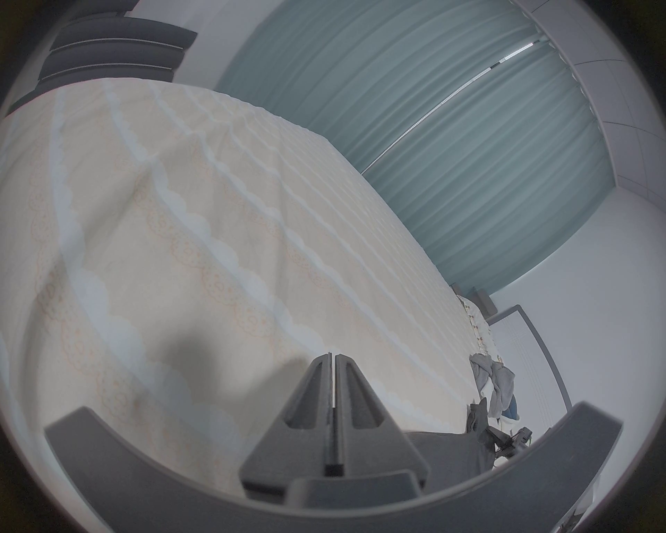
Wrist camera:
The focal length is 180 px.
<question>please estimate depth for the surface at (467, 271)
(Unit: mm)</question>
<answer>The camera is 1370 mm from the surface at (467, 271).</answer>
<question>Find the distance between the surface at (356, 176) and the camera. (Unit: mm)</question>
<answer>About 759 mm.</answer>
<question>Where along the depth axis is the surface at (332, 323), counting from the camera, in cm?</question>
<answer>14.9 cm, roughly.</answer>
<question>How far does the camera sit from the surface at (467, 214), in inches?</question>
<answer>Close to 44.4 in.</answer>
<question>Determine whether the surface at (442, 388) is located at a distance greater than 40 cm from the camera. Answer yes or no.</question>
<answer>no</answer>
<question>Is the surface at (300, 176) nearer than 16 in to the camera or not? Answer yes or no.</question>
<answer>yes</answer>
